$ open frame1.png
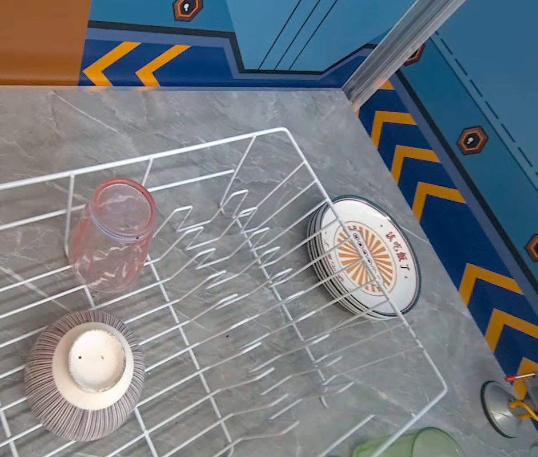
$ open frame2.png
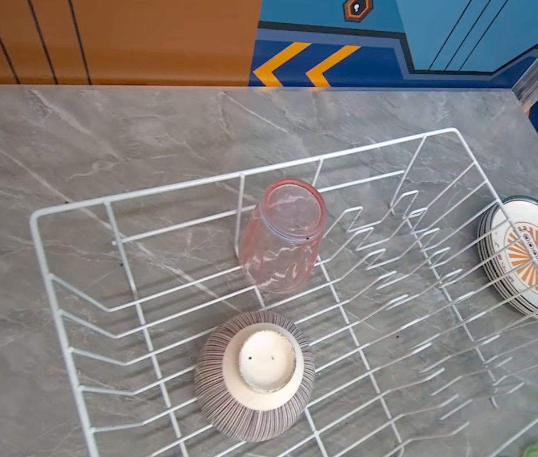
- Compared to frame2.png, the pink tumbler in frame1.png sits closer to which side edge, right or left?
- Left
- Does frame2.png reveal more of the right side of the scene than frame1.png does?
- No
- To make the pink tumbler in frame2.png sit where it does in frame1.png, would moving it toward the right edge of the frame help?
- No
